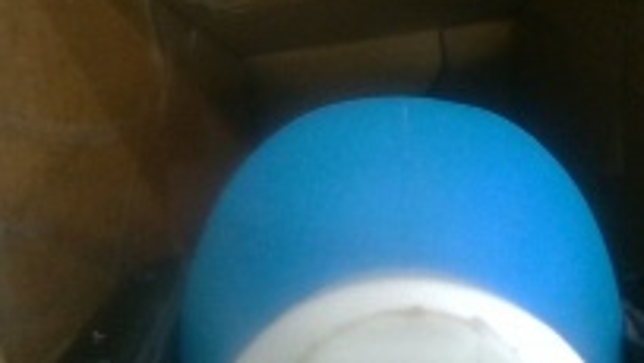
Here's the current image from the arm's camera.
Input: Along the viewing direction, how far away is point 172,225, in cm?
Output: 14.7 cm, roughly.
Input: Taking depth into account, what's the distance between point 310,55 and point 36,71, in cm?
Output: I get 13.7 cm.
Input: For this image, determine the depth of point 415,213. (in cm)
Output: Roughly 8.0 cm.
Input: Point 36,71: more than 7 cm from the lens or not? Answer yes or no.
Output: yes
